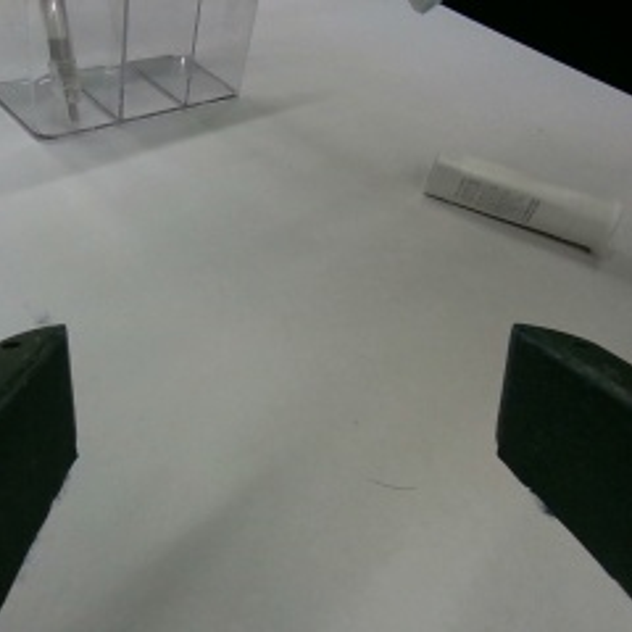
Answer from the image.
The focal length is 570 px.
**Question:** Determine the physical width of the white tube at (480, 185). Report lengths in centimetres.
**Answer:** Just about 2.2 cm.

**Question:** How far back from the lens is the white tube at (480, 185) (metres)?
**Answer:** That's 0.280 m.

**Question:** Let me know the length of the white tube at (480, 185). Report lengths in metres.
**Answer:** Around 0.091 m long.

